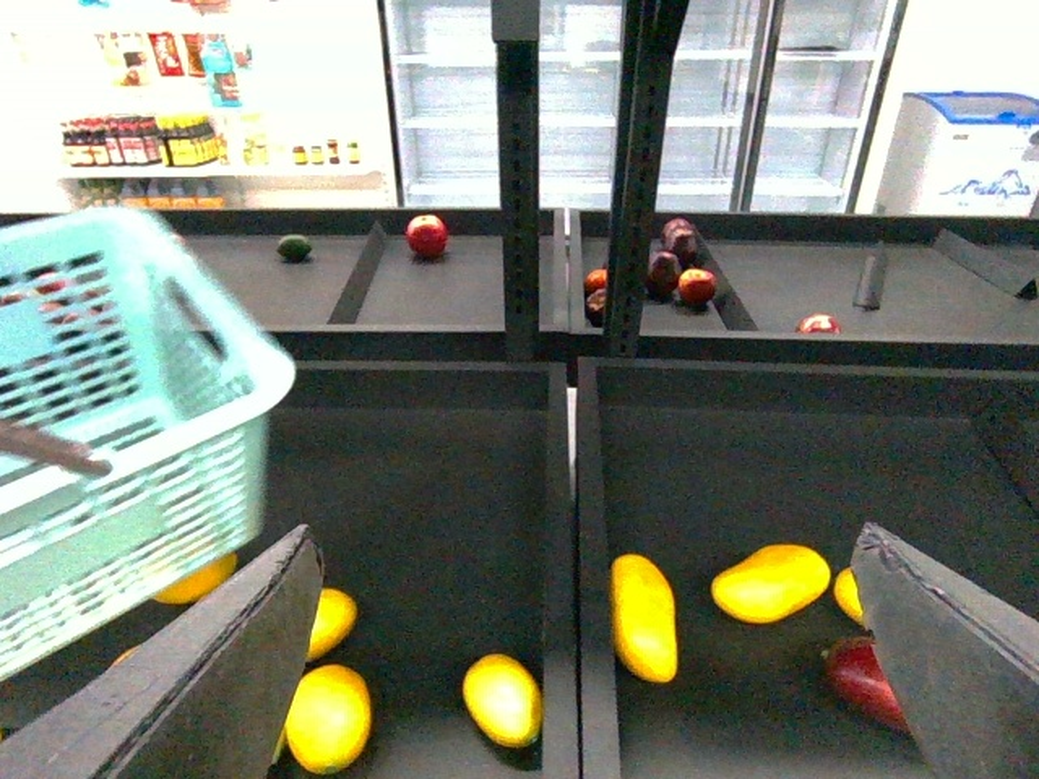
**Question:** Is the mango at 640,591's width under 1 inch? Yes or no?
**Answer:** No

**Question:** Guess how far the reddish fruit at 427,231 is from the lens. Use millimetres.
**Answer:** Approx. 1425 millimetres

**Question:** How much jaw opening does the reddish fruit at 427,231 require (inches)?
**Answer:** Approx. 3.5 inches

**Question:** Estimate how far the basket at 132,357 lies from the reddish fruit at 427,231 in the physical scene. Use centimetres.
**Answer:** Approx. 85.8 centimetres

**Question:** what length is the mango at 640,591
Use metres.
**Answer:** Approx. 0.116 metres

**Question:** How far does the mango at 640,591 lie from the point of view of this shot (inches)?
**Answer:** Approx. 23.1 inches

